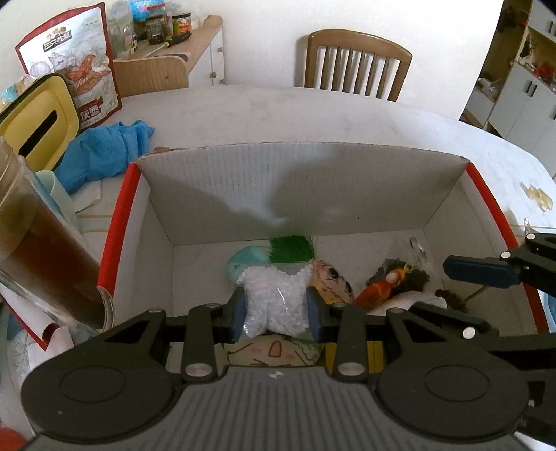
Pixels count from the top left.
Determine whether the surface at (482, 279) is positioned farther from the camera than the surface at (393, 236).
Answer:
no
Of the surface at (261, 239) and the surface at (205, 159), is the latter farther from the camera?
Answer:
no
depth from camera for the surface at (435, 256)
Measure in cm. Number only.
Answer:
24.2
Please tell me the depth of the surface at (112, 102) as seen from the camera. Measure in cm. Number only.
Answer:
36.8
